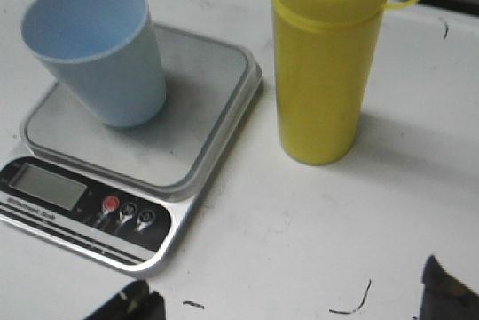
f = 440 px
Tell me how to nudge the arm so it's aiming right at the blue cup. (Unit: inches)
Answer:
left 5.3in; up 2.5in
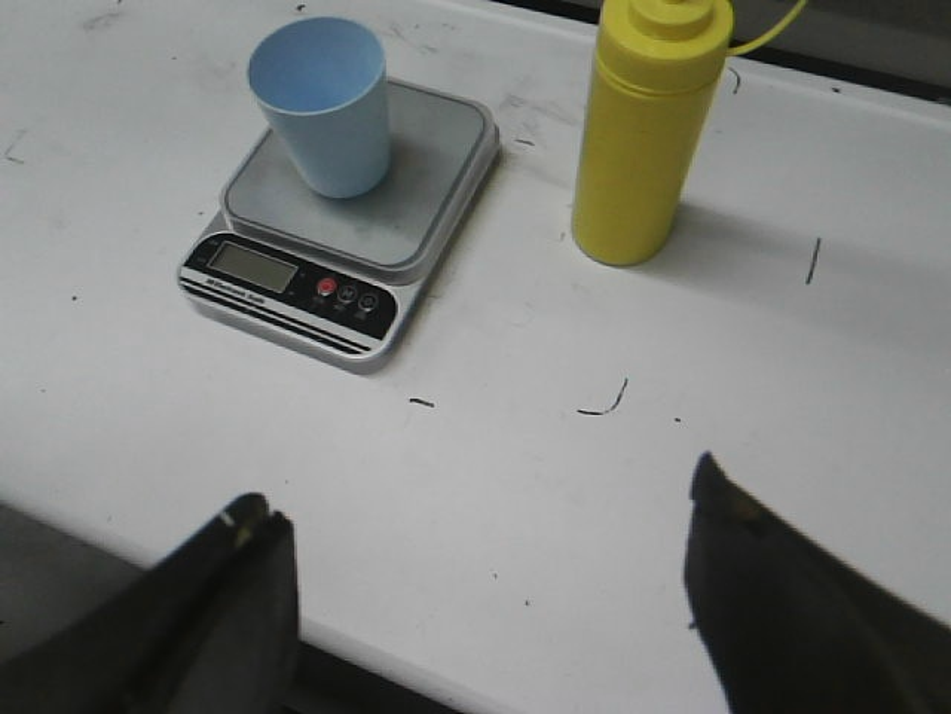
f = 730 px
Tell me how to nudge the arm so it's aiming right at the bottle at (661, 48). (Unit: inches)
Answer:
right 3.2in; up 3.0in
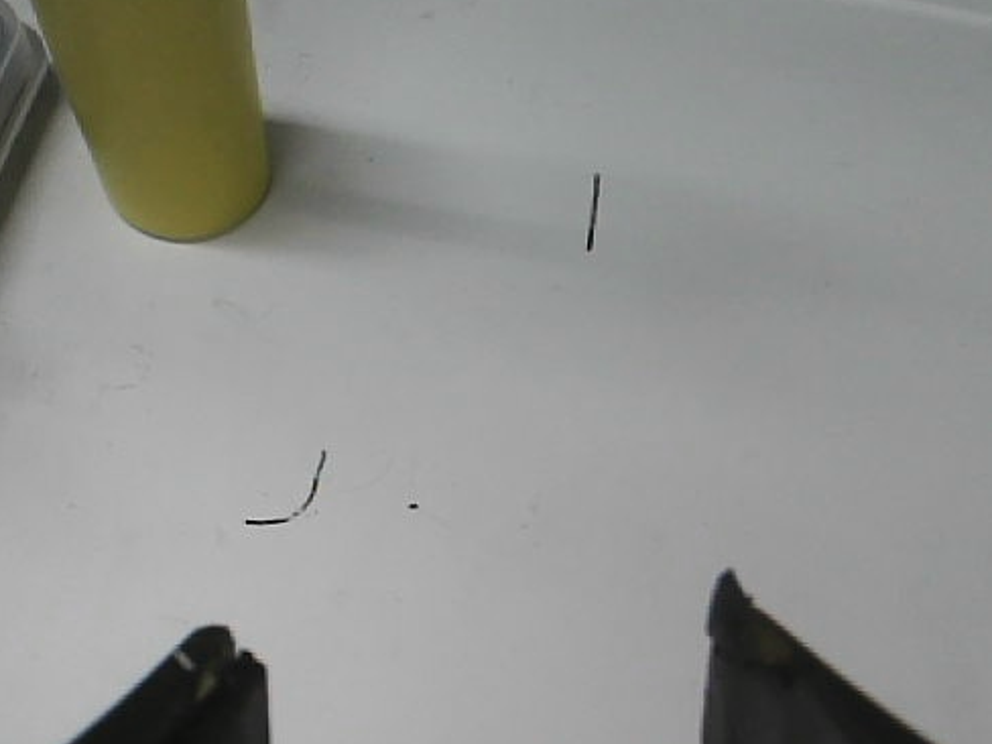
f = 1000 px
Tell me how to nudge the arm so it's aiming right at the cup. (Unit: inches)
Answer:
left 3.7in; up 2.9in
